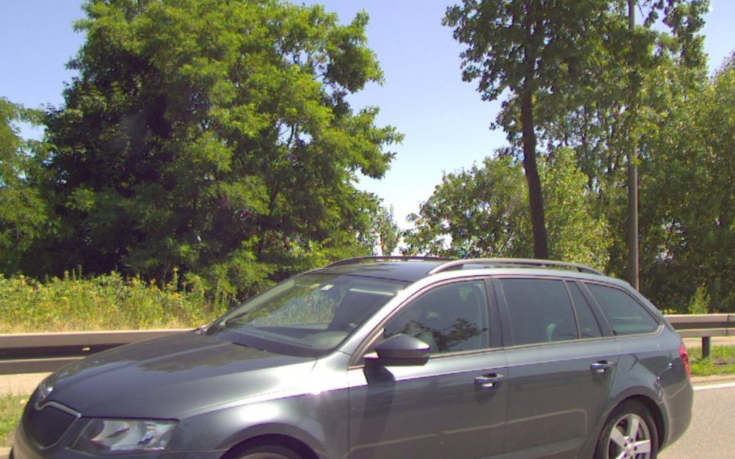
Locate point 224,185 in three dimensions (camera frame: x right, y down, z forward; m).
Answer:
(-3.75, -1.11, 18.32)

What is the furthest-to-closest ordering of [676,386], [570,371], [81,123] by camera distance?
[81,123]
[676,386]
[570,371]

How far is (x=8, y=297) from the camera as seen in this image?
46.6 feet

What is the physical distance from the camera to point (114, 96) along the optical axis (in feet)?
68.2

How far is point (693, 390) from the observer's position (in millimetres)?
5365

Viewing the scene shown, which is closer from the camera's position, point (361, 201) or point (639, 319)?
point (639, 319)

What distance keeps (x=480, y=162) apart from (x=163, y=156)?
490 inches

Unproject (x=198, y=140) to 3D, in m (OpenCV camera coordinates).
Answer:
(-4.42, -2.23, 18.15)

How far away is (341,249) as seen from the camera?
21.2m

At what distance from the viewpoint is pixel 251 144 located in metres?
20.1

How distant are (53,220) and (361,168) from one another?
31.9 ft

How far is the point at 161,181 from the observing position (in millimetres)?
22155

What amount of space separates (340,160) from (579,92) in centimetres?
1087

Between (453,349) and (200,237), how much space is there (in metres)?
15.8

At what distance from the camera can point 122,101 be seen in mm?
20562

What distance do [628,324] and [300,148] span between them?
16089 millimetres

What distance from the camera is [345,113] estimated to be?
22.0 m

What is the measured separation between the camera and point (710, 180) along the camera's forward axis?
71.4 feet

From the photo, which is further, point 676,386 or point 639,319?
point 676,386

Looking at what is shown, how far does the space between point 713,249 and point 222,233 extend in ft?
44.4

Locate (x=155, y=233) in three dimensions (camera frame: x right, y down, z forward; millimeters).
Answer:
(-6157, 114, 19988)

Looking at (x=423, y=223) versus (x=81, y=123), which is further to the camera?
(x=423, y=223)

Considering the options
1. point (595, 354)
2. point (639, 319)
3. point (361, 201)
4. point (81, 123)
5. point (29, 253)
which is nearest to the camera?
point (595, 354)
